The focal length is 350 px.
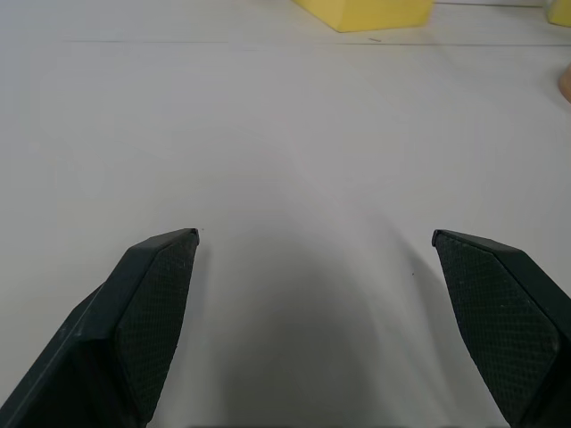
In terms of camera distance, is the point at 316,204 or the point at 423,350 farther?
the point at 316,204

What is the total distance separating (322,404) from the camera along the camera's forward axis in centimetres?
9.3

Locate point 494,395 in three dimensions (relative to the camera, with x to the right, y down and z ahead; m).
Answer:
(0.044, 0.038, 0.072)

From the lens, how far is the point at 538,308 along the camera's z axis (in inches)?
2.37

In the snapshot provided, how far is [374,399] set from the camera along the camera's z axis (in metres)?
0.096

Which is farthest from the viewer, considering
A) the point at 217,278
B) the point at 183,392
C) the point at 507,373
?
the point at 217,278

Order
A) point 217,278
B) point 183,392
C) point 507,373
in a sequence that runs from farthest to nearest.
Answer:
point 217,278, point 183,392, point 507,373

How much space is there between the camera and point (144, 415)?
0.218 feet

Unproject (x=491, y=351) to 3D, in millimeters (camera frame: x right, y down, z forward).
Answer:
(43, 29, 73)

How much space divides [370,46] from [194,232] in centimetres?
24.5

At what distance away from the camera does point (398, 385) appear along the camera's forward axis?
0.326ft

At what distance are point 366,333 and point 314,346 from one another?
0.057 feet

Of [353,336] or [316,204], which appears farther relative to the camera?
[316,204]

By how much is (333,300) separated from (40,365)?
0.081m

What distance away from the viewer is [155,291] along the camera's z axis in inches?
2.81

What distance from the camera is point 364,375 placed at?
0.100m

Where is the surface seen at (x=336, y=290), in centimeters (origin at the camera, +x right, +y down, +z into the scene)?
(1.7, 2.5, 11.8)

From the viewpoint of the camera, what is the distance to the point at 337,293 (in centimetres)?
11.7

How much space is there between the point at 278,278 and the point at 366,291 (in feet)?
0.098

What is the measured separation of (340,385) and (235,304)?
3.8cm

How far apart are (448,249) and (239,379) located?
6.6 cm

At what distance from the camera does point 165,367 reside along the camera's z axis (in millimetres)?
75

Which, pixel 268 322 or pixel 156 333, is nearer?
pixel 156 333
